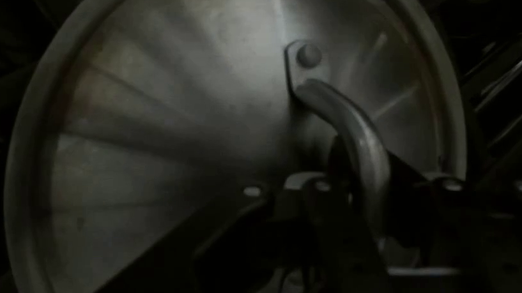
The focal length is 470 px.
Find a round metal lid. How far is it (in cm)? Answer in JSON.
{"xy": [160, 116], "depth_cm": 15.3}
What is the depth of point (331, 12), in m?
0.180
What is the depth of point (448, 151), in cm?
21.7
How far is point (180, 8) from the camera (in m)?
0.153
